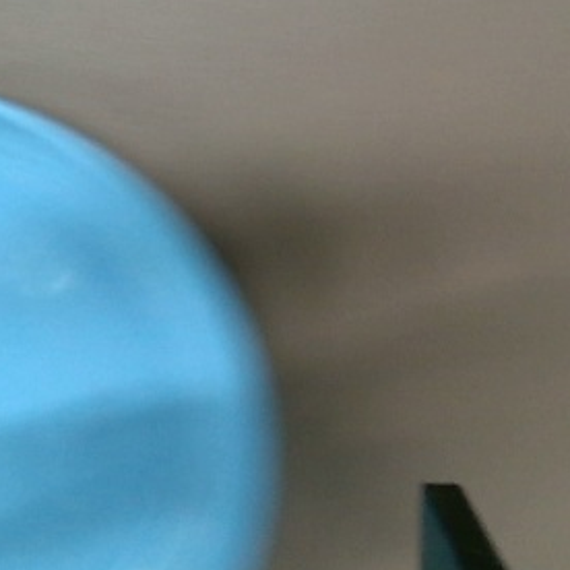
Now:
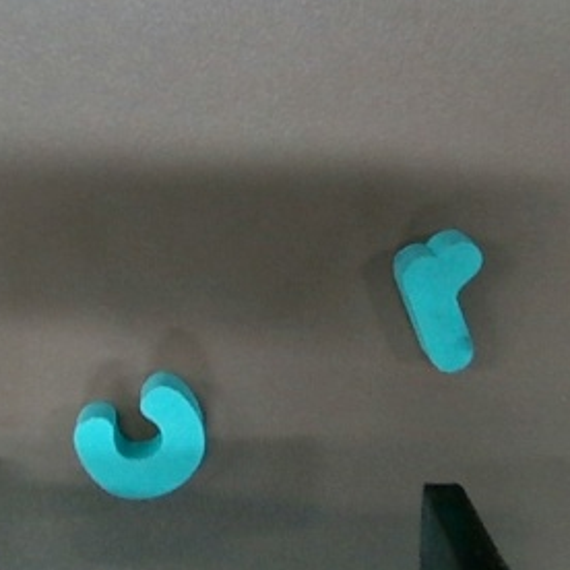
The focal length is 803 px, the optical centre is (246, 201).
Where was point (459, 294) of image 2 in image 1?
out of view
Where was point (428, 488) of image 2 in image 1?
on the gripper
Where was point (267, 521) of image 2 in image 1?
out of view
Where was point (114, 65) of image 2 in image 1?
out of view
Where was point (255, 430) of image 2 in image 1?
out of view
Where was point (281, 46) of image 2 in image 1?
out of view
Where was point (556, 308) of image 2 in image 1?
out of view
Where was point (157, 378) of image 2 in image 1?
out of view
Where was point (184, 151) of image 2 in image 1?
out of view
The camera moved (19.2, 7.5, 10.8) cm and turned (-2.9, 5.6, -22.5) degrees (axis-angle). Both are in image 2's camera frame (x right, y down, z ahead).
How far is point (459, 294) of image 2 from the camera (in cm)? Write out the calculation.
Same point in image 1: out of view, so can't triangulate
Estimated depth ~ 16.3 cm
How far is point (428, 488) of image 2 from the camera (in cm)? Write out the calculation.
Same point in image 1: it moves with the camera, so can't triangulate
Estimated depth ~ 14.5 cm
